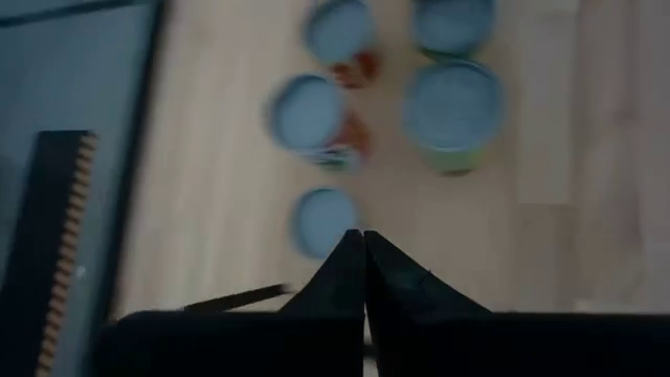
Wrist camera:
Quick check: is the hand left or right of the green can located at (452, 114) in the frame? Left.
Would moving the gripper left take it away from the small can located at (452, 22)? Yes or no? Yes.
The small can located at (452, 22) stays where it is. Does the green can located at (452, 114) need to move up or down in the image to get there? Up.
